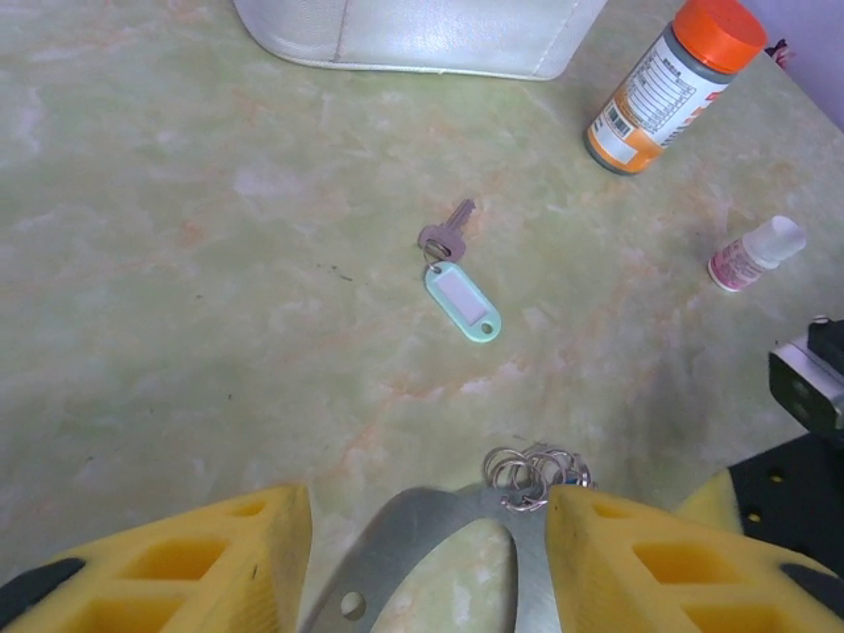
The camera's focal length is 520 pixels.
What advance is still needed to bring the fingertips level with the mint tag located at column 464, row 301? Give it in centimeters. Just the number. 16.8
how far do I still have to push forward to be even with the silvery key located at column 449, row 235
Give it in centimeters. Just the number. 20.3
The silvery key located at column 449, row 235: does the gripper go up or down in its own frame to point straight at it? down
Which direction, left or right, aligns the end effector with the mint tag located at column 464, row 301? right
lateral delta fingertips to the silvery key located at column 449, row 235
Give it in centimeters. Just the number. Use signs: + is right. 1.0
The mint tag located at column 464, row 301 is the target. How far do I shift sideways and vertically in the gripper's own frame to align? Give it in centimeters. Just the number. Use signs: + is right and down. (1.7, 5.1)
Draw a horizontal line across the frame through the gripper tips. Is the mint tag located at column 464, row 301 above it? yes
